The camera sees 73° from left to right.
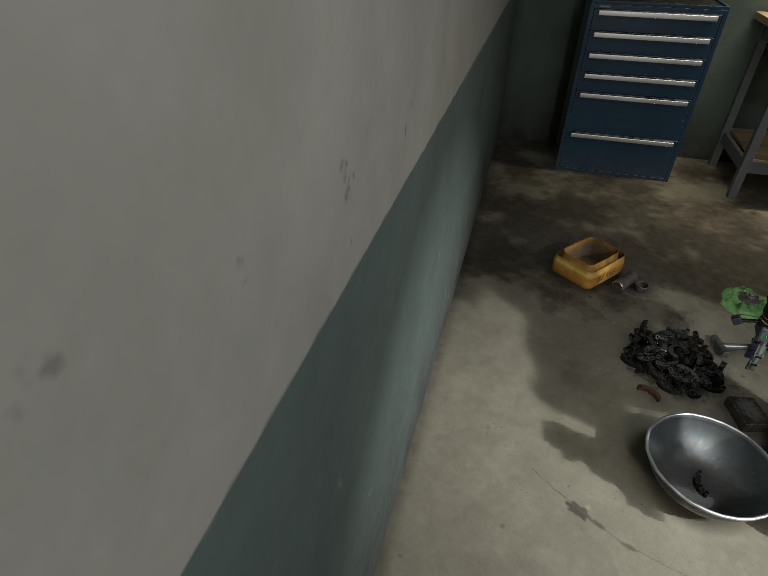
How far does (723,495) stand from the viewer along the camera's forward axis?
1516 mm

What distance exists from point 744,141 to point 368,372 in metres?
3.336

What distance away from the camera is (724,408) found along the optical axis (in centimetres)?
178.5

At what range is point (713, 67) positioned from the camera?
10.575 ft

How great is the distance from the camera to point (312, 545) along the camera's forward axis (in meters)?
0.693

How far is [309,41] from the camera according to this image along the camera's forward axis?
1.374ft

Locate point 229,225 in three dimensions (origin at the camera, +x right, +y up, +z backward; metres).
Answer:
(-0.103, 0.042, -0.347)

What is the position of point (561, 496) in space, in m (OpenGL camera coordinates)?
(0.515, -0.605, -1.512)

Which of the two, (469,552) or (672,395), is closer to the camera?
(469,552)

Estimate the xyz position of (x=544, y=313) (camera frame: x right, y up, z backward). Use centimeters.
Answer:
(67.4, -10.7, -218.8)

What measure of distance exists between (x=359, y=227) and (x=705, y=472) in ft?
4.943

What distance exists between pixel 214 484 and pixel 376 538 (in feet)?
3.257

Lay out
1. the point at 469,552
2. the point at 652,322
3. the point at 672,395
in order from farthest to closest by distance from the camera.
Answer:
the point at 652,322 → the point at 672,395 → the point at 469,552

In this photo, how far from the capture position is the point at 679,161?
11.514 ft

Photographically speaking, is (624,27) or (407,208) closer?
(407,208)

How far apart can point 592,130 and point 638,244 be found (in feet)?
3.019

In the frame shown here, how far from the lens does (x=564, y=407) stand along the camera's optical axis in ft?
5.839

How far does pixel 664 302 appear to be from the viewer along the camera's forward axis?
2.258 meters

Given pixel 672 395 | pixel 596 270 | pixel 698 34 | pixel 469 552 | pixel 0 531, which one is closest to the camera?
pixel 0 531

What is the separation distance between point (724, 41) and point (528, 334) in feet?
8.071

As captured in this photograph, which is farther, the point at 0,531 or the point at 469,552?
the point at 469,552

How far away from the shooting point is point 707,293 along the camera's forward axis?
2315 mm

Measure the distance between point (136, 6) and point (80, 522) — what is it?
0.247 meters
